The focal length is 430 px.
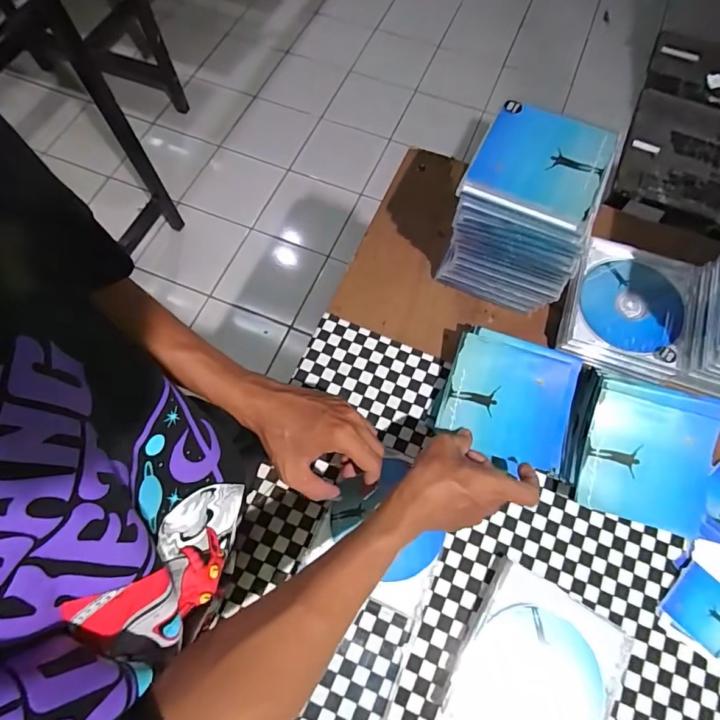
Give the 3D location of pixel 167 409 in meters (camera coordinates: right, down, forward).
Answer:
(-0.119, 0.031, 0.268)

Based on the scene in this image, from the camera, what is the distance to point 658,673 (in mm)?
405

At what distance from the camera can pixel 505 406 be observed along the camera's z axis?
46.7 centimetres

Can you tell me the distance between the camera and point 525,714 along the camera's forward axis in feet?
1.280

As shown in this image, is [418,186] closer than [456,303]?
No

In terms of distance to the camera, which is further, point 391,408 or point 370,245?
point 370,245

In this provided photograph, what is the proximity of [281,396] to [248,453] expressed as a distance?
81 millimetres

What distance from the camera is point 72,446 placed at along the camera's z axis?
178mm

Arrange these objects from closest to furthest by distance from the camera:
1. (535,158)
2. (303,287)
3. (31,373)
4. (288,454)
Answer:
1. (31,373)
2. (288,454)
3. (535,158)
4. (303,287)

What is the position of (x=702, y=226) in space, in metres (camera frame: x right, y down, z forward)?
(0.474, -0.184, 0.602)

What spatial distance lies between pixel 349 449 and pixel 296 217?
1.549 m

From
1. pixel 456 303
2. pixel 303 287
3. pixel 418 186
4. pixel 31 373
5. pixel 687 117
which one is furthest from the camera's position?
pixel 303 287

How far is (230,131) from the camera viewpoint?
192.7 cm

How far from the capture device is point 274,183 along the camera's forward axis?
1.763 meters

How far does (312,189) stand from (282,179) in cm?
13.7

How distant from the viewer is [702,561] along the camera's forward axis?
1.425 ft

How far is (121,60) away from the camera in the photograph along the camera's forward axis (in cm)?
186.6

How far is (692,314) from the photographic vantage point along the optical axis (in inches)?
19.41

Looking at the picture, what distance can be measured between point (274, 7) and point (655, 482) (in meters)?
2.633

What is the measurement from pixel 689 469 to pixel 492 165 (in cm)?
35.7

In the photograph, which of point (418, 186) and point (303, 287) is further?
point (303, 287)

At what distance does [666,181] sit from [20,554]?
0.801m

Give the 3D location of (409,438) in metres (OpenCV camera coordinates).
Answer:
(0.054, 0.086, 0.474)
